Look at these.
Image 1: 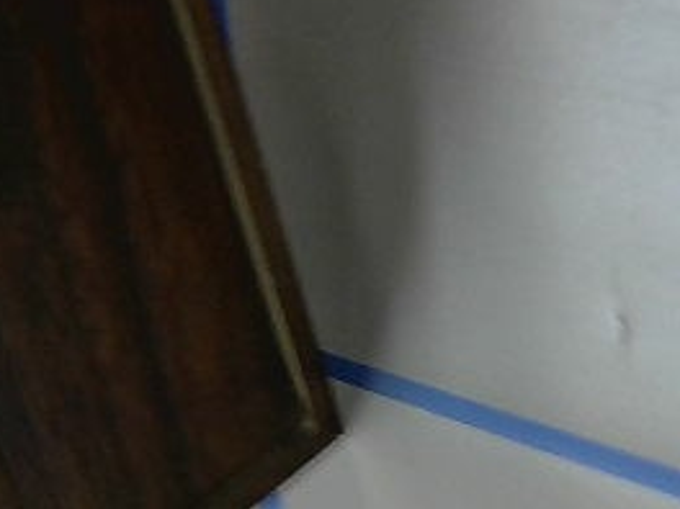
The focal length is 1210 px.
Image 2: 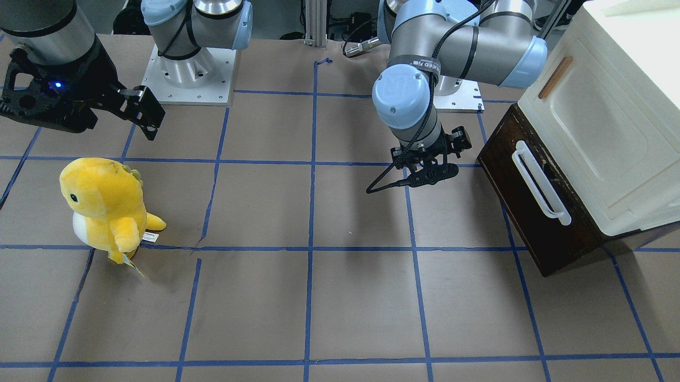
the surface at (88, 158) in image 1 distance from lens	0.334 meters
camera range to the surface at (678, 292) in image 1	0.308 meters
